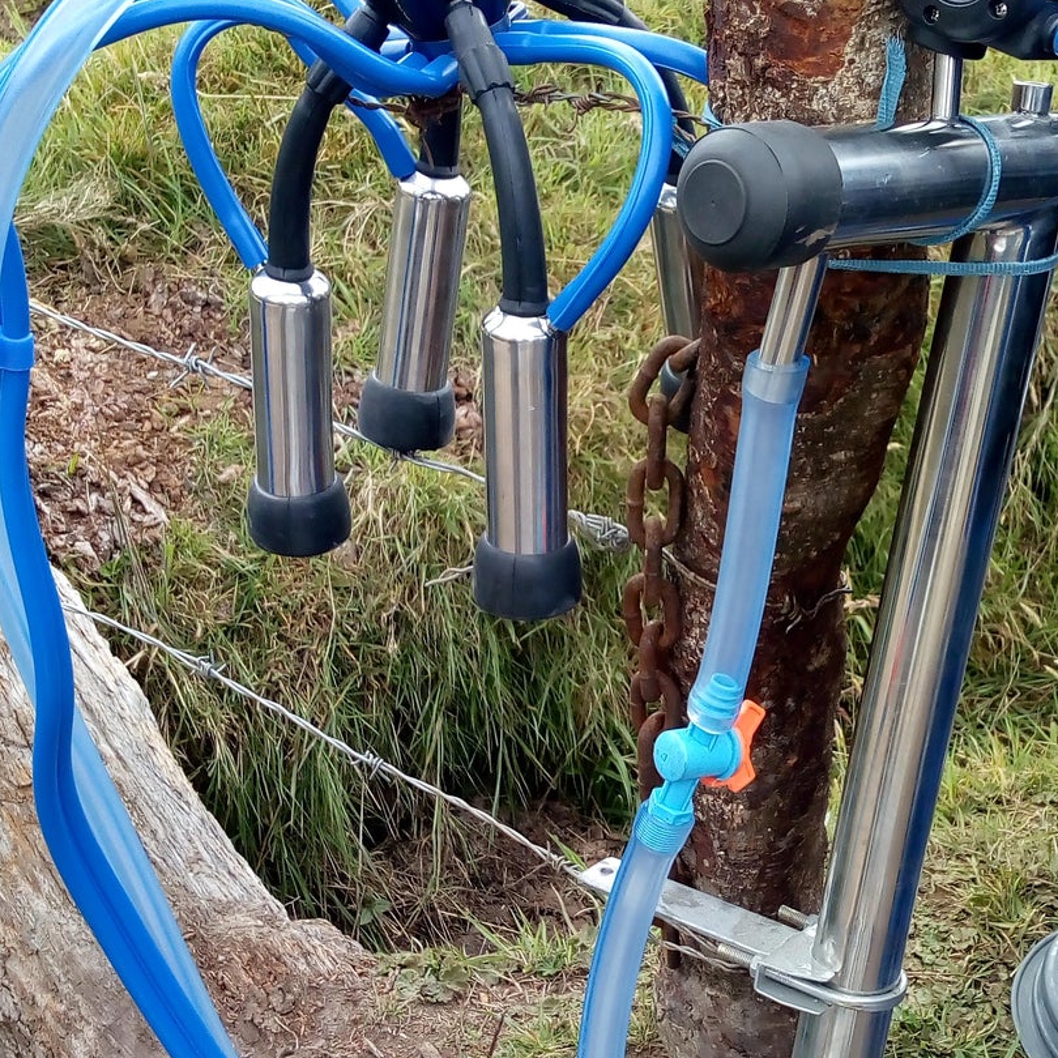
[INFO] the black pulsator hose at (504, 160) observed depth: 85.8 cm
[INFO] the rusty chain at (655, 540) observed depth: 108.0 cm
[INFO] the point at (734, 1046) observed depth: 135.7 cm
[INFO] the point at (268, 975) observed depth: 171.1 cm
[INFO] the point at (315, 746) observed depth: 212.7 cm
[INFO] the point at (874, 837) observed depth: 106.8 cm
